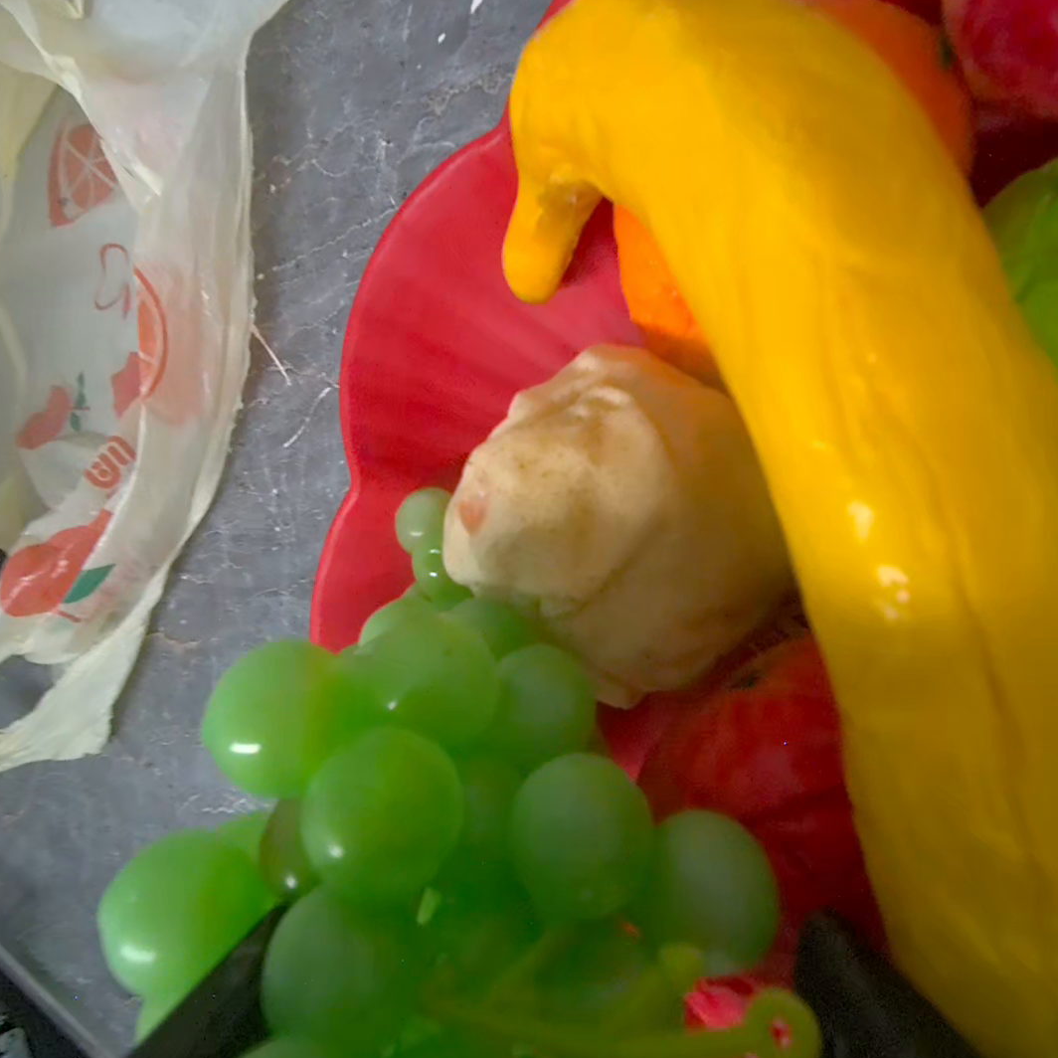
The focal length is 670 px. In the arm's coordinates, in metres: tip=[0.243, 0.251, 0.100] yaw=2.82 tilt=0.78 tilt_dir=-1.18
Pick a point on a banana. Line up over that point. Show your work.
Banana: pixel (883, 476)
Going straight down, the gripper lands at: (739, 795)
Gap right in the picture ≈ 0.046 m
Gap up in the picture ≈ 0.054 m
Picture right, in the arm's axes = (cos(yaw), sin(yaw)) = (cos(2.82), sin(2.82)) = (-0.949, 0.316)
Picture up, in the arm's axes = (-sin(yaw), cos(yaw)) = (-0.316, -0.949)
Move = gap right * picture right + gap up * picture up = 0.046 * (-0.949, 0.316) + 0.054 * (-0.316, -0.949) = (-0.061, -0.037) m
Goal = tip + move = (0.243, 0.251) + (-0.061, -0.037) = (0.182, 0.214) m
Length of the move = sqrt((-0.061)^2 + (-0.037)^2) = 0.071 m
Lined up before moving (within 0.02 m)? 0.071 >= 0.02, so no
